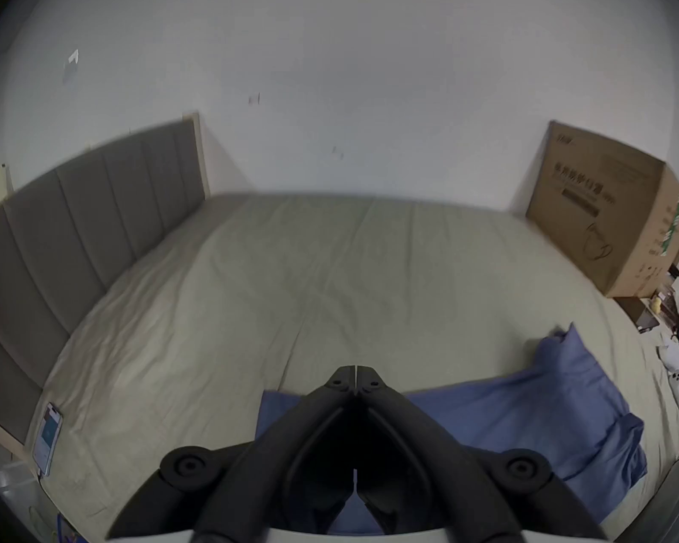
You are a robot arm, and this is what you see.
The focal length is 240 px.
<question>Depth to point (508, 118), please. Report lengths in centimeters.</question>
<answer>Approx. 69 centimeters.</answer>
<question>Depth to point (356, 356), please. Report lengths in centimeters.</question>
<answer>Approx. 36 centimeters.</answer>
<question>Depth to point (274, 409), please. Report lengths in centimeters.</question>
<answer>Approx. 29 centimeters.</answer>
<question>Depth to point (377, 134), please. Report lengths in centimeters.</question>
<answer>Approx. 81 centimeters.</answer>
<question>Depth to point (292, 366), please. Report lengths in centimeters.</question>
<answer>Approx. 35 centimeters.</answer>
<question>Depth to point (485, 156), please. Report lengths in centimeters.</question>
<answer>Approx. 81 centimeters.</answer>
